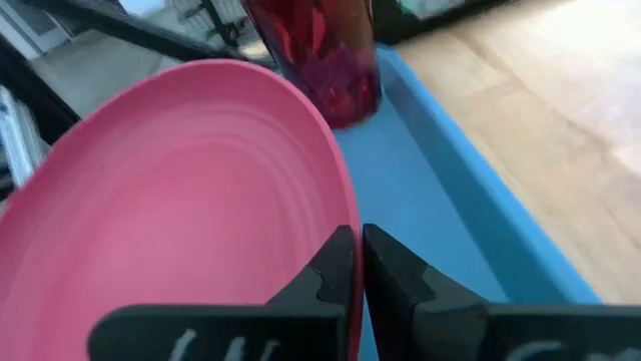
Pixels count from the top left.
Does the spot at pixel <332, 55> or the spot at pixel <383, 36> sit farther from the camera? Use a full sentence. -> Of the two, the spot at pixel <332, 55> and the spot at pixel <383, 36>, the farther is the spot at pixel <383, 36>.
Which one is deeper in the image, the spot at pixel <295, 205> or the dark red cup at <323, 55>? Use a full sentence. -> Of the dark red cup at <323, 55> and the spot at pixel <295, 205>, the more remote from the camera is the dark red cup at <323, 55>.
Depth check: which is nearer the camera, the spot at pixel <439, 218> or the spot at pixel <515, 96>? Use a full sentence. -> Looking at the spot at pixel <439, 218> and the spot at pixel <515, 96>, what sits nearer the lens is the spot at pixel <439, 218>.
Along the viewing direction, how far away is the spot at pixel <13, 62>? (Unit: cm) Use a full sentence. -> The z-distance from the camera to the spot at pixel <13, 62> is 30.9 centimetres.
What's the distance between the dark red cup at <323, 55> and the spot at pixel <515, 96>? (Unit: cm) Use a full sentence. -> The direct distance between the dark red cup at <323, 55> and the spot at pixel <515, 96> works out to 13.5 centimetres.
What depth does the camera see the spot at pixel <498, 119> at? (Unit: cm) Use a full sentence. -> Looking through the camera, the spot at pixel <498, 119> is about 21.2 centimetres away.
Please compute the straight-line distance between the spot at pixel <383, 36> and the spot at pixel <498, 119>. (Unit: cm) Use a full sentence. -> In the real scene, the spot at pixel <383, 36> and the spot at pixel <498, 119> are separated by 16.3 centimetres, point to point.
